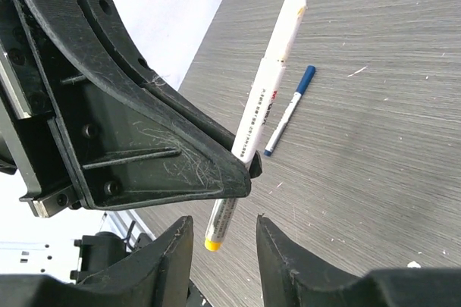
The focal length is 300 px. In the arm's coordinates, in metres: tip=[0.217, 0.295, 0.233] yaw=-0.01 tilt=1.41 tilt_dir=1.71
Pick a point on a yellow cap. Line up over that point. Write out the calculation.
Yellow cap: at (211, 245)
Going straight down, the gripper lands at: (222, 221)
Error right in the image ≈ -0.014 m
Error up in the image ≈ -0.008 m
Image right, in the arm's axes = (cos(yaw), sin(yaw)) = (cos(-0.01), sin(-0.01)) = (1.000, -0.010)
Image up, in the arm's axes = (-sin(yaw), cos(yaw)) = (0.010, 1.000)
Move = error right × image right + error up × image up = -0.014 × (1.000, -0.010) + (-0.008) × (0.010, 1.000) = (-0.014, -0.008) m
Goal = tip + move = (0.217, 0.295) + (-0.014, -0.008) = (0.203, 0.287) m
Distance to move = √((-0.014)² + (-0.008)²) = 0.016 m
Already lined up (within 0.02 m)? 0.016 < 0.02, so yes
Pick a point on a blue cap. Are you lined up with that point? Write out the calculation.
Blue cap: at (308, 75)
Going straight down, the gripper lands at: (222, 221)
Error right in the image ≈ -0.019 m (as if seen from straight overhead; perspective puts the point's pixel right of the landing spot)
Error up in the image ≈ 0.278 m
Image right, in the arm's axes = (cos(yaw), sin(yaw)) = (cos(-0.01), sin(-0.01)) = (1.000, -0.010)
Image up, in the arm's axes = (-sin(yaw), cos(yaw)) = (0.010, 1.000)
Move = error right × image right + error up × image up = -0.019 × (1.000, -0.010) + 0.278 × (0.010, 1.000) = (-0.016, 0.278) m
Goal = tip + move = (0.217, 0.295) + (-0.016, 0.278) = (0.201, 0.573) m
Distance to move = √((-0.016)² + 0.278²) = 0.278 m
Lined up (within 0.02 m)? 0.278 ≥ 0.02, so no
